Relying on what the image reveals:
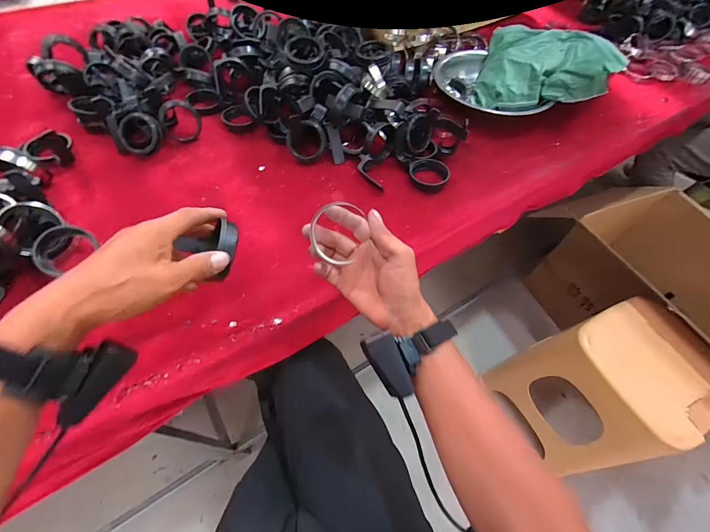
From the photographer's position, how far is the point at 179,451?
0.962 metres

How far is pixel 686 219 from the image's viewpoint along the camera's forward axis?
97.3 cm

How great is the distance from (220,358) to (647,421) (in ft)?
2.740

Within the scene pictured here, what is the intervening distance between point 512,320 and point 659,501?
1.887ft

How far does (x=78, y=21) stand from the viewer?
94.0 cm

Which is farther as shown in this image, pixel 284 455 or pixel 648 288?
pixel 648 288

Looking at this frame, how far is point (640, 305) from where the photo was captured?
737 mm

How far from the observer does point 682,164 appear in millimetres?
951

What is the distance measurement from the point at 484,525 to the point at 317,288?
315mm

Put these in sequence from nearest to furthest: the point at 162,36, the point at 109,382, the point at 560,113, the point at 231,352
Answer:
the point at 109,382, the point at 231,352, the point at 560,113, the point at 162,36

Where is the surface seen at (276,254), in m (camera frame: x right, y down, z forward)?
(-0.119, -0.017, 0.495)

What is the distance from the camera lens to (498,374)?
3.175 ft

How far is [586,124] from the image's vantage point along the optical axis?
66.8 cm

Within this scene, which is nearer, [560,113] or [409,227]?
[409,227]

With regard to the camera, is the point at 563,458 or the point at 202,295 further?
the point at 563,458

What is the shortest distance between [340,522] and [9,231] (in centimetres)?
56.6

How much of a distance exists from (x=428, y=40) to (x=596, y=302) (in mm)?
851

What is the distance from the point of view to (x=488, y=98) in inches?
26.67

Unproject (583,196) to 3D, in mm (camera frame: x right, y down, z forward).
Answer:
(862, -261, 1237)

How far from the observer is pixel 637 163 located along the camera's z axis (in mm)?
1067

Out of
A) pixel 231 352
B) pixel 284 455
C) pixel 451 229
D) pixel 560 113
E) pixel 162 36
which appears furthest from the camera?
pixel 162 36

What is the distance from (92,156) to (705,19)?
4.934ft

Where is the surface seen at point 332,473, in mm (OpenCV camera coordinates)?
(-29, 269, 426)
